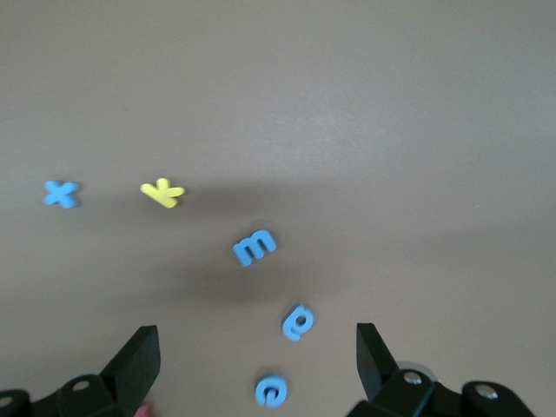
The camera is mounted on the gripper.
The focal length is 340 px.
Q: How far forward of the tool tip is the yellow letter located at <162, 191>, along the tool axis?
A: The yellow letter located at <162, 191> is 15.4 cm ahead.
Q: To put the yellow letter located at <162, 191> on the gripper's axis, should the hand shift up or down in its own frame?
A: In the gripper frame, the vertical direction toward the yellow letter located at <162, 191> is up.
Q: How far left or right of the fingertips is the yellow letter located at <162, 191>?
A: About 9.6 cm to the left.
